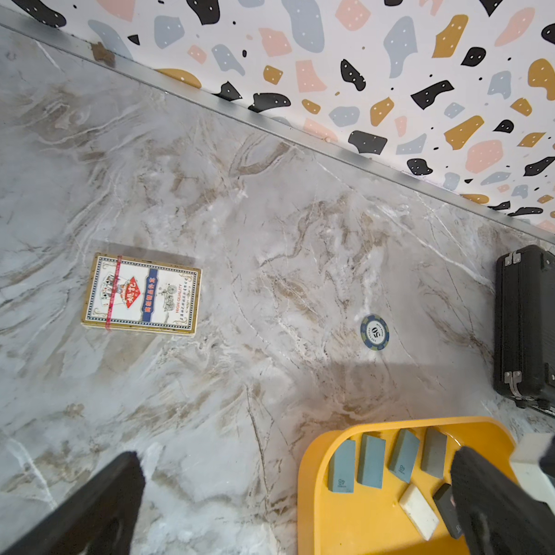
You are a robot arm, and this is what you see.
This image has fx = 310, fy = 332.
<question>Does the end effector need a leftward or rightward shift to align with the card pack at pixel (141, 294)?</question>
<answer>Left.</answer>
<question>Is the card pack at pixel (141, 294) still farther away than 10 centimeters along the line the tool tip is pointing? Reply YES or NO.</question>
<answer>YES.</answer>
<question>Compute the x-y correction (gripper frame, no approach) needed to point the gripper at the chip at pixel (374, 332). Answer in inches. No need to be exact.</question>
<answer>Right: 4 inches; down: 5 inches.</answer>
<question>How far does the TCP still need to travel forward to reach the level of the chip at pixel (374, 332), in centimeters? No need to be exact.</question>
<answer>25 centimeters.</answer>
